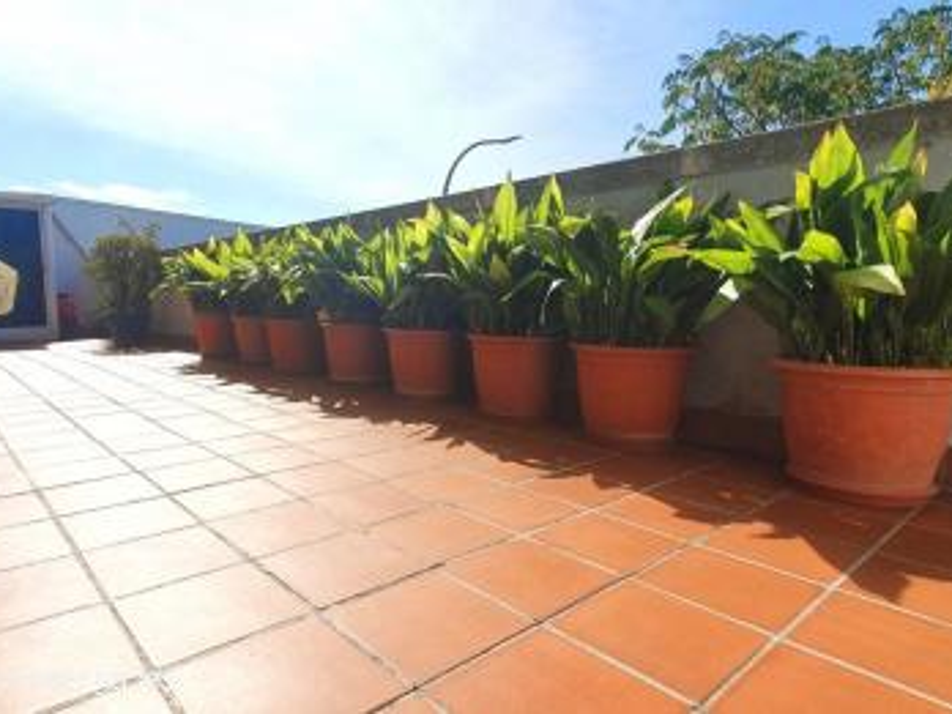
Question: Estimate the camera's range to the terracotta floor tile at (x=548, y=682).
Answer: It's roughly 0.82 meters from the lens.

Question: So how far away from us is the terracotta flower pot at (x=868, y=428) in this picture?
Answer: Roughly 1.28 meters.

Question: If you measured straight from the potted plant at (x=887, y=302) to the terracotta flower pot at (x=868, y=428) with a ruler, what would you get?
Answer: Just about 0.22 meters.

